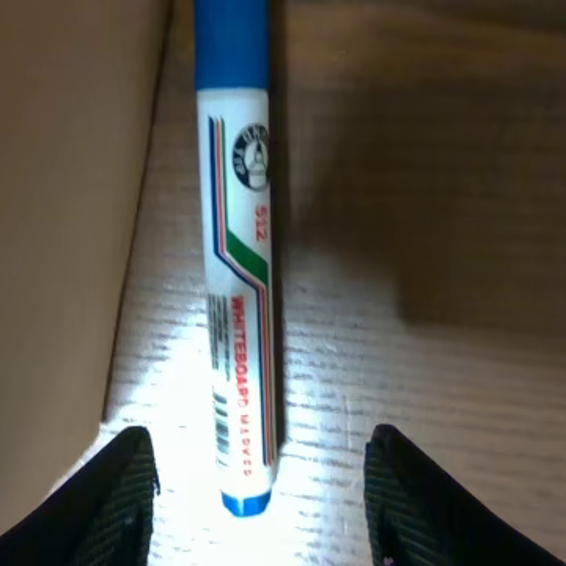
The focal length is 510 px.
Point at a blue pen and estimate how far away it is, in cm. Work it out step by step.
Pixel: (233, 120)
Edge pixels: (205, 258), (271, 257)
Size in the image = sqrt((271 - 205)**2 + (258 - 257)**2) = 66 px
Actual size ~ 1.4 cm
Depth = focal length * actual size / size in the image = 510 * 1.4 / 66 = 10.8 cm
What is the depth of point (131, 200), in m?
0.121
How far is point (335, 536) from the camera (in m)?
0.137
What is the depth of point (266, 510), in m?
0.138
